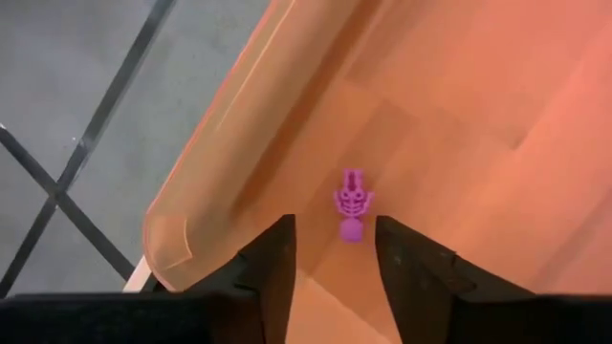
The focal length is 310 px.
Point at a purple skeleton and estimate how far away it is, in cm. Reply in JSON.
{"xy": [351, 199], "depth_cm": 14.9}
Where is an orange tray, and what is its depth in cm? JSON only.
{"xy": [436, 94], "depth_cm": 14.9}
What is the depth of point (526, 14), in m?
0.14
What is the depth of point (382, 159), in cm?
15.5
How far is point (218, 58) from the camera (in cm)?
111.7
